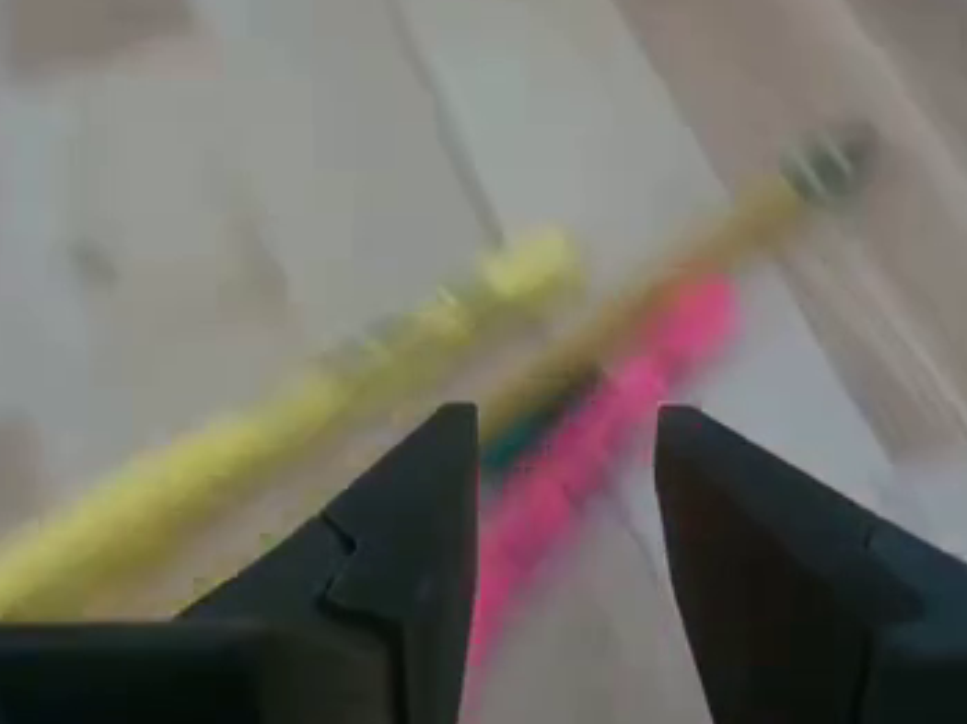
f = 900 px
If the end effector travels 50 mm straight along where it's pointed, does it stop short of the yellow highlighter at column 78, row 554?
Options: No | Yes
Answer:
No
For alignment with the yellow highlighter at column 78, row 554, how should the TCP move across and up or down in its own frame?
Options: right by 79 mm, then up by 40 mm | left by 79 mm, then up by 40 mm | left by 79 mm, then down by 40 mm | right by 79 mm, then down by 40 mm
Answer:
left by 79 mm, then down by 40 mm
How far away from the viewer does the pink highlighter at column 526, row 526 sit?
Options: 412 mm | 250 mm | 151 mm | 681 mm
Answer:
151 mm
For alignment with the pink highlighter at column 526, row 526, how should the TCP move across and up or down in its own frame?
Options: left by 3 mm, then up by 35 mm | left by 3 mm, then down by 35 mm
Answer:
left by 3 mm, then down by 35 mm
